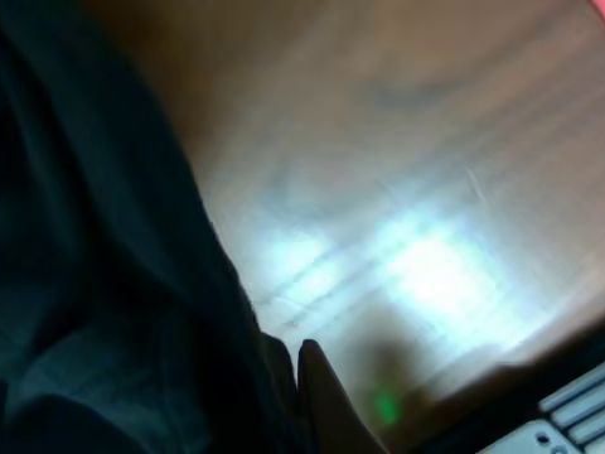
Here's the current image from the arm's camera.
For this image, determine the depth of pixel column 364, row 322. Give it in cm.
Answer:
Approximately 24.0 centimeters.
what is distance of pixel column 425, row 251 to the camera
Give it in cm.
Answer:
About 22.2 centimeters from the camera.
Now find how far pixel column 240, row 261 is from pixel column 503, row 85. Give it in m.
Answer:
Somewhere around 0.154 meters.
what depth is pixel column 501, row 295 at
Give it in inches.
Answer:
It's 9.2 inches away.
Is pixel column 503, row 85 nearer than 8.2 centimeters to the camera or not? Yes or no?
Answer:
no
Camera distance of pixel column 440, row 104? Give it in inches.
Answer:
It's about 7.5 inches away.
